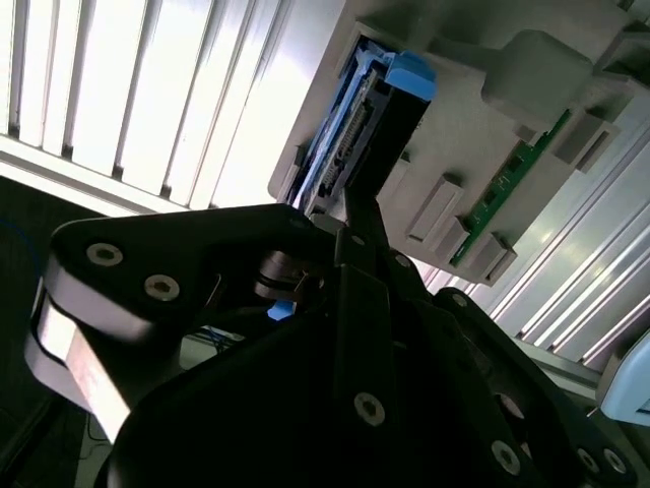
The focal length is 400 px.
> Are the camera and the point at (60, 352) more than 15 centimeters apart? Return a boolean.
False
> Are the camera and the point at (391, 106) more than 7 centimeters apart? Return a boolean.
True
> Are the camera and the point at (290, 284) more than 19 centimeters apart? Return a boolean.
False
